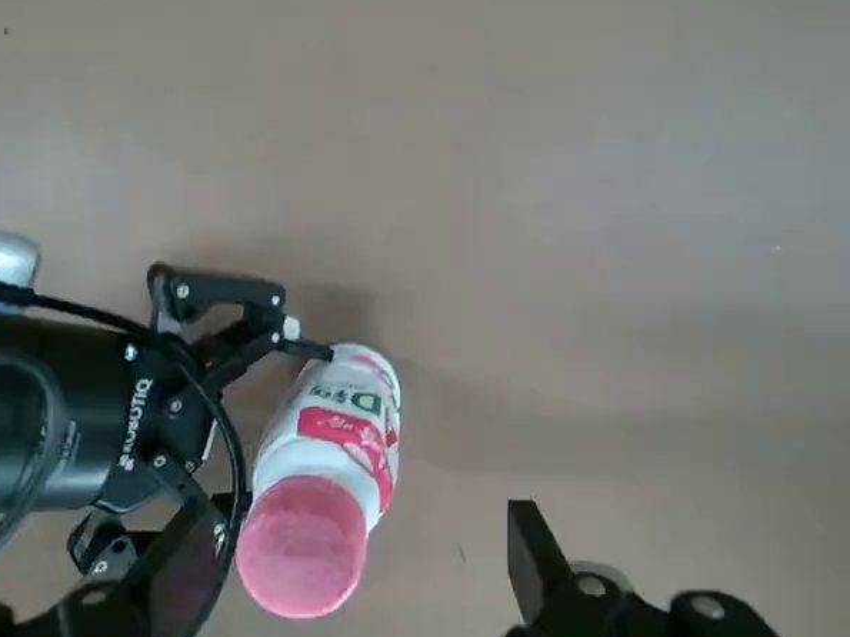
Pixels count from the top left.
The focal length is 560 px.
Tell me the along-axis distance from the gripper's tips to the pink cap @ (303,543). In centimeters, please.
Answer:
1.6 centimeters
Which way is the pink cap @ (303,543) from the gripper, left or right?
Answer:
Left
